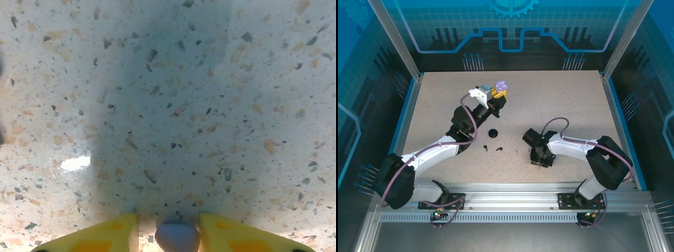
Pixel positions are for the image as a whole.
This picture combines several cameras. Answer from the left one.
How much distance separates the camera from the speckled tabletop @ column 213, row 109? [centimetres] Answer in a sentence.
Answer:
The camera sees the speckled tabletop @ column 213, row 109 at a depth of 7.2 cm.
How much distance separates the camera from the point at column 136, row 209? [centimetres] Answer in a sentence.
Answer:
The camera sees the point at column 136, row 209 at a depth of 8.8 cm.
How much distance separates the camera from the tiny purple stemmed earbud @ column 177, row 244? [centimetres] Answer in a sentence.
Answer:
The camera sees the tiny purple stemmed earbud @ column 177, row 244 at a depth of 8.3 cm.
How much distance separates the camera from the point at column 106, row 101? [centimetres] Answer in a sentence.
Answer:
The camera sees the point at column 106, row 101 at a depth of 7.2 cm.
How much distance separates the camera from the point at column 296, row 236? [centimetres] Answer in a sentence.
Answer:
The camera sees the point at column 296, row 236 at a depth of 9.2 cm.
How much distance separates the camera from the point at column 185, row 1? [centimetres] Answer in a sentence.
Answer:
The camera sees the point at column 185, row 1 at a depth of 6.2 cm.
